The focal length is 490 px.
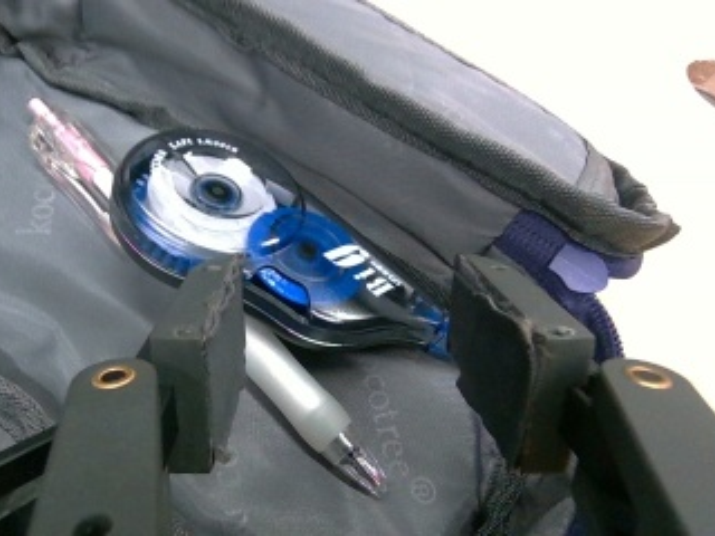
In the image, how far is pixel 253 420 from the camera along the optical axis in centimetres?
10.4

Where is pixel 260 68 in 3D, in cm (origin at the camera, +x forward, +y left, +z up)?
(13.9, 2.8, 5.8)

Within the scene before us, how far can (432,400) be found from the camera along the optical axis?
0.124 metres

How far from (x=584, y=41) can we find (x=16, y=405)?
0.939 feet

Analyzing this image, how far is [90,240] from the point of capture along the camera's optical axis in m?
0.135

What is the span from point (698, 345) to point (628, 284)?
0.028 meters

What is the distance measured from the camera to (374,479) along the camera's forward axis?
0.364 feet

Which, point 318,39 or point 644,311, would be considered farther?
point 644,311

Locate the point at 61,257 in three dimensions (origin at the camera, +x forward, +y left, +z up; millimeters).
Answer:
(129, 84, 3)

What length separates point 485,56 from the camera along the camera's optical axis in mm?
231

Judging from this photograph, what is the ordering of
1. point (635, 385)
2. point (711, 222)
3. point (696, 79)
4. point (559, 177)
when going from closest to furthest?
point (635, 385) → point (559, 177) → point (711, 222) → point (696, 79)

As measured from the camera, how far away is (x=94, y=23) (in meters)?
0.154

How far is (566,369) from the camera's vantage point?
0.237 feet

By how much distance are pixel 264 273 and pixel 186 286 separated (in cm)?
2.3

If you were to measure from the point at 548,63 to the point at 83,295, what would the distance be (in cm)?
22.7

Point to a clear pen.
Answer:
[296, 398]

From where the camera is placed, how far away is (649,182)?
21.2 centimetres

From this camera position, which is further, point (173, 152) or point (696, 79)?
point (696, 79)
